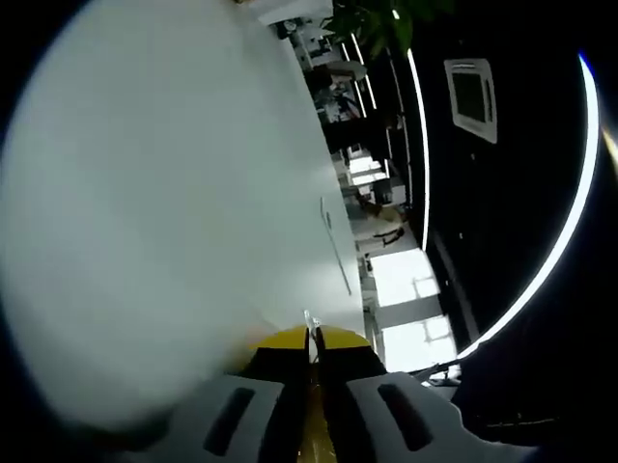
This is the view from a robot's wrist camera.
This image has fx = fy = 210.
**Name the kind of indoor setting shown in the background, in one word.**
office

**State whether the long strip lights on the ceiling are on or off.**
switched on

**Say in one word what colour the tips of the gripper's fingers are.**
yellow

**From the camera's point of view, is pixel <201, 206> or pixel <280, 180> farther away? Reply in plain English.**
Pixel <280, 180> is the farther one.

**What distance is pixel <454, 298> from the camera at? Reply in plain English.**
Roughly 3735 mm.

